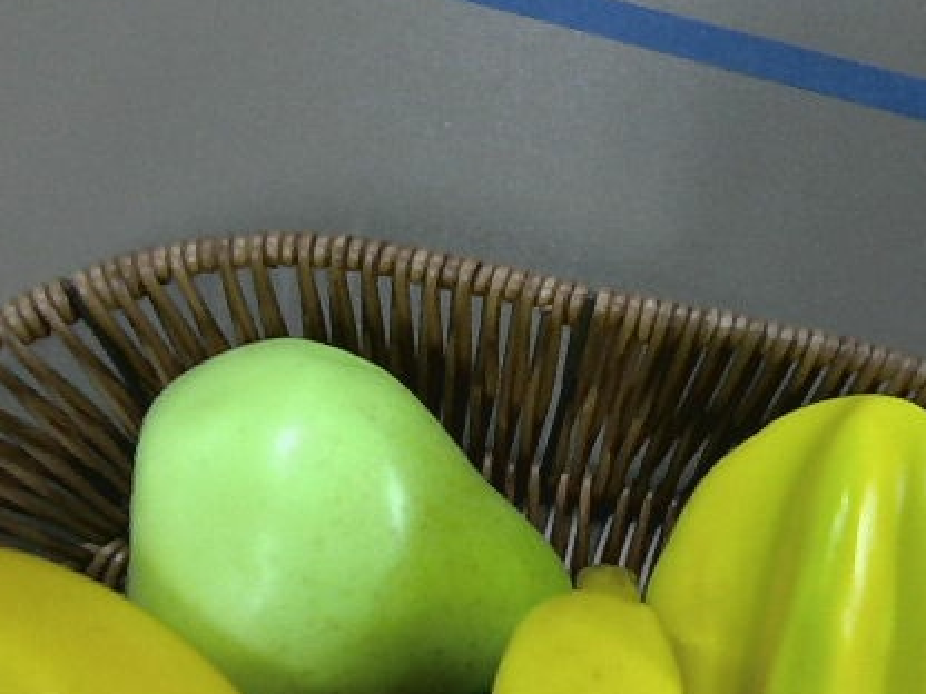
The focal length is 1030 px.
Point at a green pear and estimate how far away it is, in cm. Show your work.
Position in the image: (321, 539)
Endpoints: (214, 662), (435, 418)
Size in pixels = sqrt((435 - 214)**2 + (662 - 418)**2) = 329 px
True size ~ 5.7 cm
Depth = focal length * true size / size in pixels = 1030 * 5.7 / 329 = 17.8 cm
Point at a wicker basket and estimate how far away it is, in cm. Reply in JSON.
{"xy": [593, 401], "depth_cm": 21.8}
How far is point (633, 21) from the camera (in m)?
0.252
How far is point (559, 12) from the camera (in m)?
0.252
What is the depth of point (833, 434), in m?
0.186
